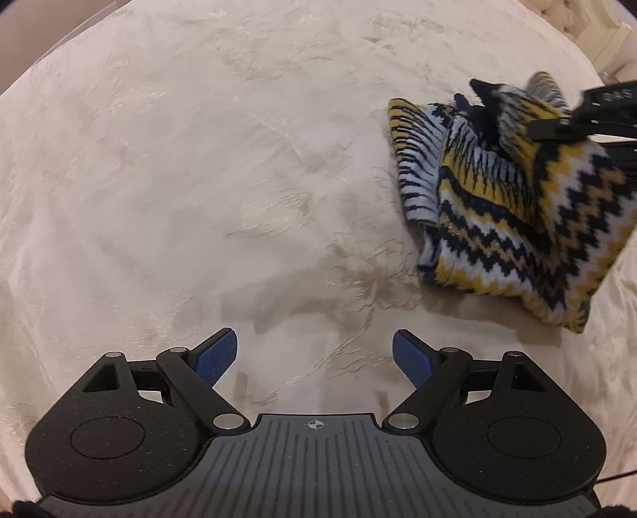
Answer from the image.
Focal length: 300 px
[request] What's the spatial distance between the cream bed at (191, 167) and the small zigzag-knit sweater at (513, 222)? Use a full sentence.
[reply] The actual distance between the cream bed at (191, 167) and the small zigzag-knit sweater at (513, 222) is close to 11.3 inches.
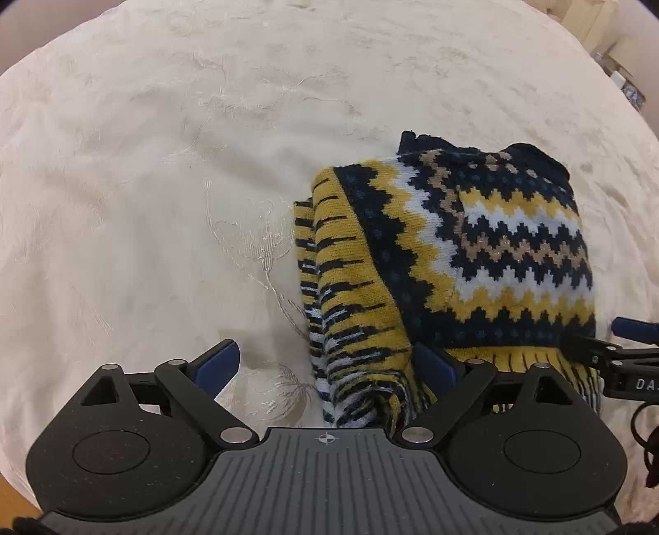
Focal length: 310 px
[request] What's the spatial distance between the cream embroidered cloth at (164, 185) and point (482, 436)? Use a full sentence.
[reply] The actual distance between the cream embroidered cloth at (164, 185) and point (482, 436) is close to 9.4 inches.
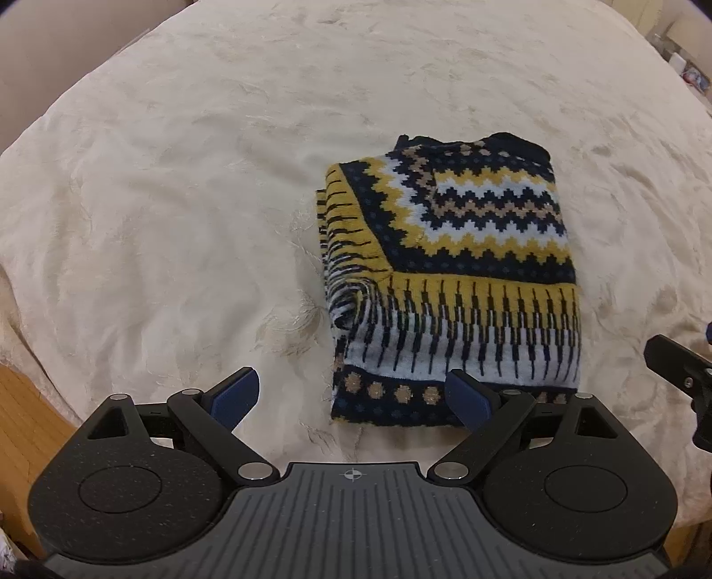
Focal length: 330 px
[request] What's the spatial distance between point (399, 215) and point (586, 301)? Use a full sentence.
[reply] The actual distance between point (399, 215) and point (586, 301) is close to 8.0 inches.
